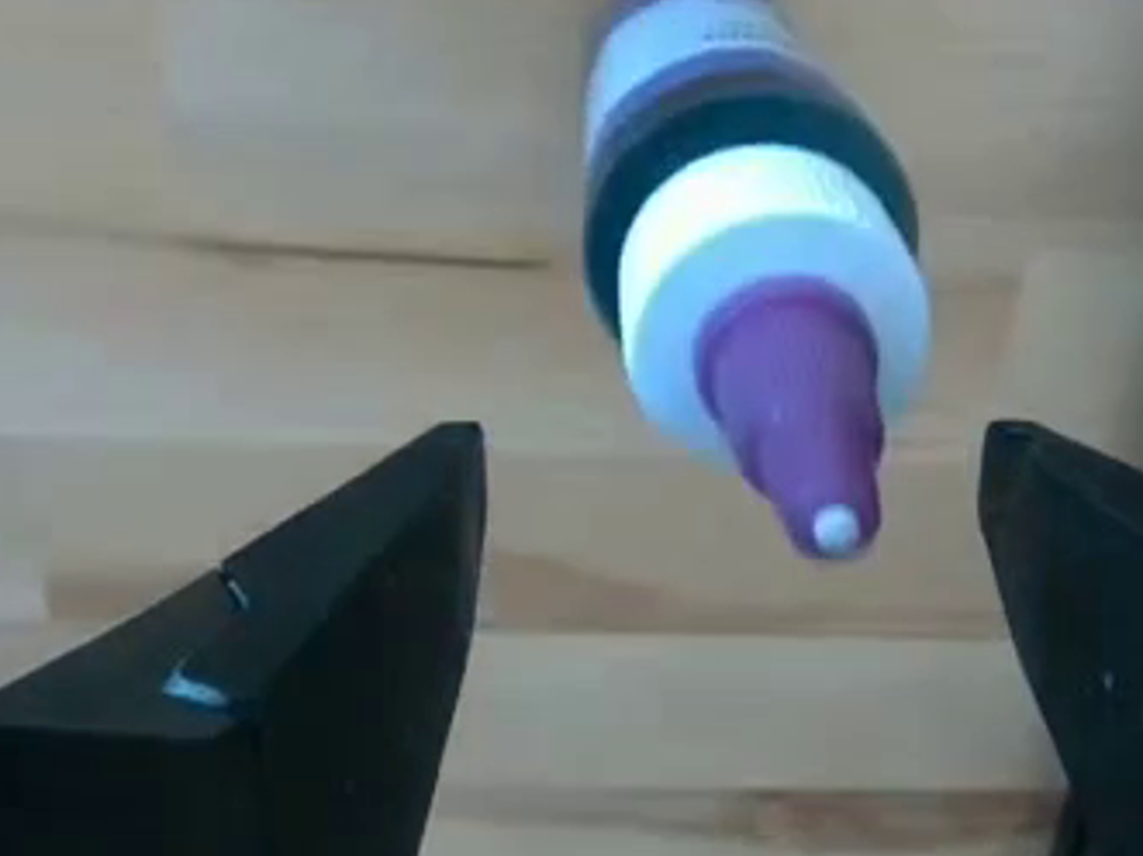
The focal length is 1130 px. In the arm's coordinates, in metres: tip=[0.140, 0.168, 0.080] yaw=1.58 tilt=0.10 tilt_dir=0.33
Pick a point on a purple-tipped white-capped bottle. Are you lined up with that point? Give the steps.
Purple-tipped white-capped bottle: pixel (740, 270)
Going straight down, the gripper lands at: (700, 165)
Error right in the picture ≈ -0.003 m
Error up in the picture ≈ 0.025 m (as if seen from straight overhead; perspective puts the point's pixel below the landing spot)
Picture right, in the arm's axes = (cos(yaw), sin(yaw)) = (cos(1.58), sin(1.58)) = (-0.009, 1.000)
Picture up, in the arm's axes = (-sin(yaw), cos(yaw)) = (-1.000, -0.009)
Move = error right * picture right + error up * picture up = -0.003 * (-0.009, 1.000) + 0.025 * (-1.000, -0.009) = (-0.025, -0.003) m
New position = tip + move = (0.140, 0.168) + (-0.025, -0.003) = (0.115, 0.165) m
Length of the move = sqrt((-0.025)^2 + (-0.003)^2) = 0.025 m
Lined up (within 0.02 m)? 0.025 >= 0.02, so no
